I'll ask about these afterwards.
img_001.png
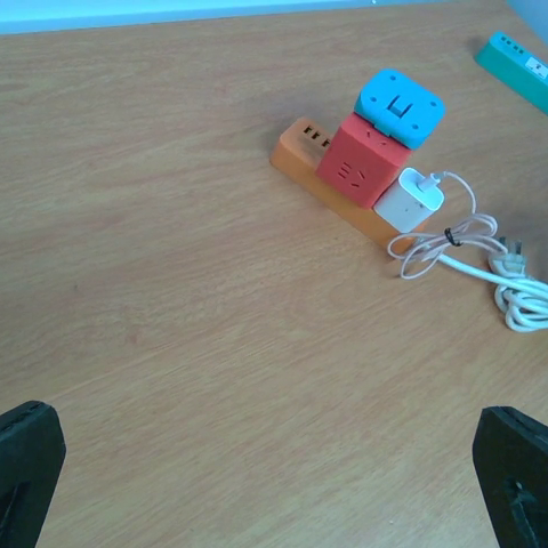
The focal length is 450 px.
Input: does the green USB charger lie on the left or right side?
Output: right
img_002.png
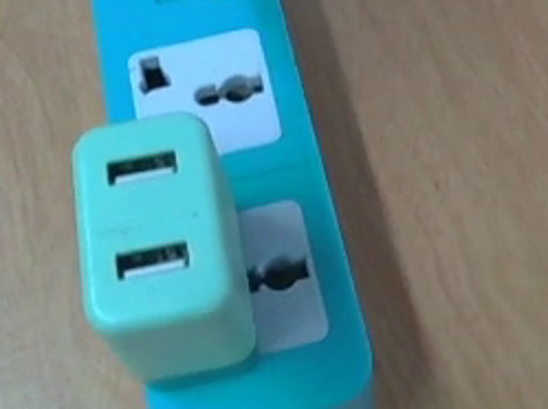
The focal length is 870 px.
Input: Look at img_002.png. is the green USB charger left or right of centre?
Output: left
